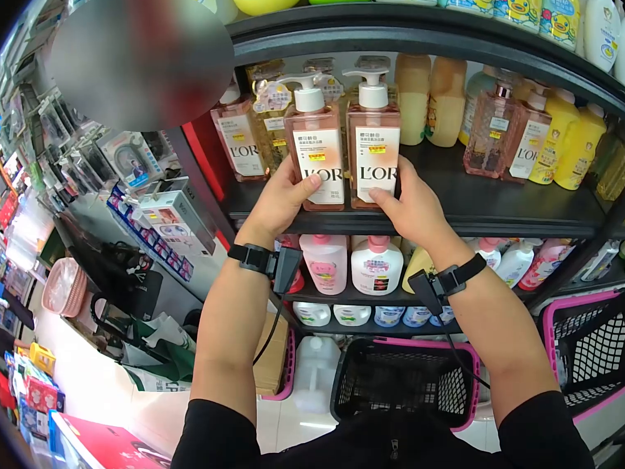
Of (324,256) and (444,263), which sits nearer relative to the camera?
(444,263)

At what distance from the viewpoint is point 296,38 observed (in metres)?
0.206

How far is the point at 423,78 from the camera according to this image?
37.3cm

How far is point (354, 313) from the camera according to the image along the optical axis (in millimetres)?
848

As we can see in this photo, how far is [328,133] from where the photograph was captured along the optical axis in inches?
11.93

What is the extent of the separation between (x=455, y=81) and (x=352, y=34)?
289 millimetres

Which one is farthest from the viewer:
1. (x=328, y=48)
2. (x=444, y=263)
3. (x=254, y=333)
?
(x=254, y=333)

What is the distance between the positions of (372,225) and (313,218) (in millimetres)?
102

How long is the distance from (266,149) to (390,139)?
0.227 m

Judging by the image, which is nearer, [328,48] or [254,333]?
[328,48]

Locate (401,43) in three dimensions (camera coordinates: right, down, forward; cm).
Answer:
(8.2, -19.0, 18.7)

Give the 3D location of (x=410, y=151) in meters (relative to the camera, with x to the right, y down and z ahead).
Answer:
(0.212, -0.184, 0.506)

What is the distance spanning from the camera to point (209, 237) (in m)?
0.550

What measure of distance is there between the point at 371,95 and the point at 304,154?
11.9cm

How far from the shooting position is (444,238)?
307mm

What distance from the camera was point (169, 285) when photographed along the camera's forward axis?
94.8 cm

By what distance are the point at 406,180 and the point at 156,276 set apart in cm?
97.3

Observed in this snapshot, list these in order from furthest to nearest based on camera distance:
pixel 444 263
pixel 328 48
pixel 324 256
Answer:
1. pixel 324 256
2. pixel 444 263
3. pixel 328 48

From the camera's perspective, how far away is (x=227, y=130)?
400 millimetres

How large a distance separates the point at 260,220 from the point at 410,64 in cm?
37.6

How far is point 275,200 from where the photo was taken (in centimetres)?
35.5

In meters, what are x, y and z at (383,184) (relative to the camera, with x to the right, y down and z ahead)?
(0.101, -0.073, 0.352)
